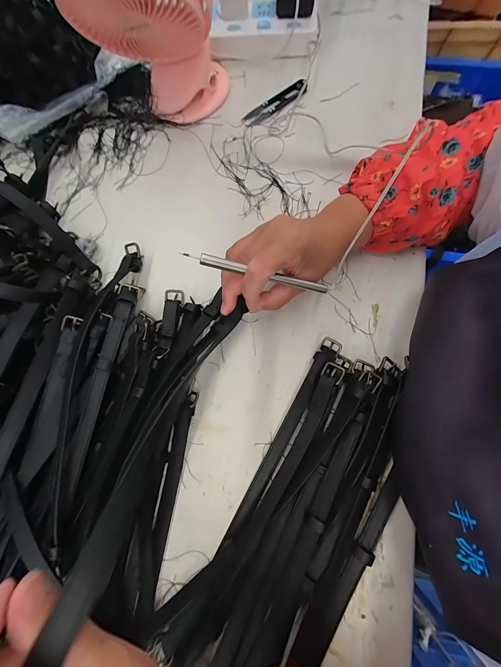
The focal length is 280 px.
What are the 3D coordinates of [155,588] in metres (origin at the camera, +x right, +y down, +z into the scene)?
(-0.092, 0.247, 0.269)

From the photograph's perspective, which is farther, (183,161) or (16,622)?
(183,161)

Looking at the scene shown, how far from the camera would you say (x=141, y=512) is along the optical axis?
0.276 m

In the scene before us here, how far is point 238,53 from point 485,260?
0.414 metres

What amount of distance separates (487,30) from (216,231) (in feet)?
3.334

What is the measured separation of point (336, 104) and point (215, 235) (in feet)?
0.816

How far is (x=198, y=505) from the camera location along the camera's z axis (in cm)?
28.8

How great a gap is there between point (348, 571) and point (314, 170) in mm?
441

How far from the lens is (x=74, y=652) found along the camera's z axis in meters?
0.125

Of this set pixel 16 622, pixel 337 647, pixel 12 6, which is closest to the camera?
pixel 16 622

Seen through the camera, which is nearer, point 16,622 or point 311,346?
point 16,622

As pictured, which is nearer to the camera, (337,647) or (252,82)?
(337,647)

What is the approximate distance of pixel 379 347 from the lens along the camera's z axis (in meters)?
0.310

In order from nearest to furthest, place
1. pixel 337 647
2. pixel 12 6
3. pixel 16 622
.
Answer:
pixel 16 622 < pixel 337 647 < pixel 12 6

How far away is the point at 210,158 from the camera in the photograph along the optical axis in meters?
0.364

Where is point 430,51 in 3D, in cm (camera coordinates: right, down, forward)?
(51.9, -81.3, 80.0)

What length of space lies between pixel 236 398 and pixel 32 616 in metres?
0.213

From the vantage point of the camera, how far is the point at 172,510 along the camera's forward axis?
28.8cm

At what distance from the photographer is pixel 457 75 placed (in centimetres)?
74.8

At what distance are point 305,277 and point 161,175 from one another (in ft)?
0.818

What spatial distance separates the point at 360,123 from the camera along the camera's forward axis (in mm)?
396

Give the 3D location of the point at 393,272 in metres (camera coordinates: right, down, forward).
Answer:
(0.170, -0.073, 0.331)

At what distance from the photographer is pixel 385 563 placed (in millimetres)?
261
